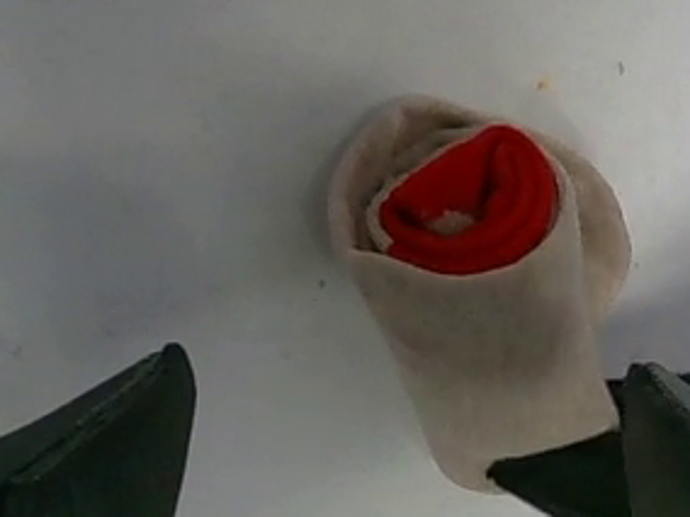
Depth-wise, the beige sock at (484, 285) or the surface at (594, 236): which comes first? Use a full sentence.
Comparing the beige sock at (484, 285) with the surface at (594, 236), the nearer to the camera is the beige sock at (484, 285).
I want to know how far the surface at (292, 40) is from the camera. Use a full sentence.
The surface at (292, 40) sits 17.6 cm from the camera.
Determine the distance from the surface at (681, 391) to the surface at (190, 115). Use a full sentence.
The estimated distance from the surface at (190, 115) to the surface at (681, 391) is 9.8 cm.
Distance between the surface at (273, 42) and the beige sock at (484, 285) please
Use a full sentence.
The surface at (273, 42) and the beige sock at (484, 285) are 5.8 cm apart.
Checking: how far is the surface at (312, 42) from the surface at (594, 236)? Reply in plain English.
Straight-line distance, the surface at (312, 42) to the surface at (594, 236): 7.8 cm.
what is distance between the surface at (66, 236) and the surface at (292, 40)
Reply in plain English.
Straight-line distance, the surface at (66, 236) to the surface at (292, 40): 5.3 cm.
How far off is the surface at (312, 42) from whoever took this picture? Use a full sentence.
The surface at (312, 42) lies at roughly 17.7 cm from the camera.
